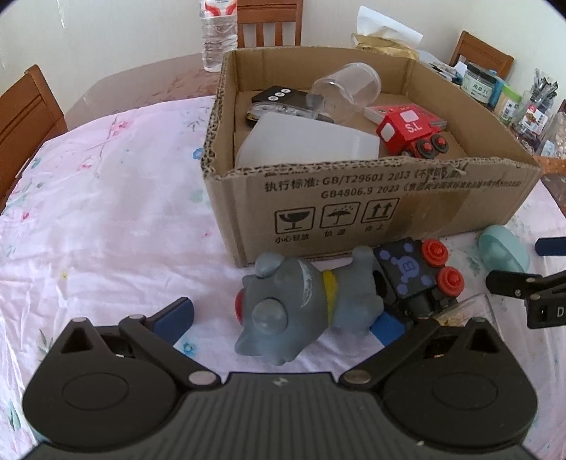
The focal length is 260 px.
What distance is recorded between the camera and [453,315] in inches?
4.29

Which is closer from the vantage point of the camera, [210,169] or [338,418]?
[338,418]

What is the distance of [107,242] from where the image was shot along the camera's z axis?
17.0 cm

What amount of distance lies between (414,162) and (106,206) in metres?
0.23

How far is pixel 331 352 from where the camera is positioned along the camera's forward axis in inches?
5.31

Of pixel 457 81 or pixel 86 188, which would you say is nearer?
pixel 86 188

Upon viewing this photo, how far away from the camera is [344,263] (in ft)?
0.55

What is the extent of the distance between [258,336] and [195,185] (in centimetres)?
14.0

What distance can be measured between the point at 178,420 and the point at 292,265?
8.9 cm

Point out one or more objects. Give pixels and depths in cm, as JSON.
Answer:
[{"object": "brown cardboard box", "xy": [389, 209], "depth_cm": 13.6}, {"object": "red toy truck", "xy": [410, 136], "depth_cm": 18.0}]

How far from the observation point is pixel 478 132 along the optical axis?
0.20 m

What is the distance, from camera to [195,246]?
0.565ft

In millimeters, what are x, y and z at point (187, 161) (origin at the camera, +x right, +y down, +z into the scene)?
(-85, -71, 225)

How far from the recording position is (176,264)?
164mm

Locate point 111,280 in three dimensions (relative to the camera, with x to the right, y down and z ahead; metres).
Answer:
(-0.115, 0.029, 0.153)

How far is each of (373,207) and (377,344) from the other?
0.08 m

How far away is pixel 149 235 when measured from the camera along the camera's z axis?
0.18 metres

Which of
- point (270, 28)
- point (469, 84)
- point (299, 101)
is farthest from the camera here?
point (270, 28)
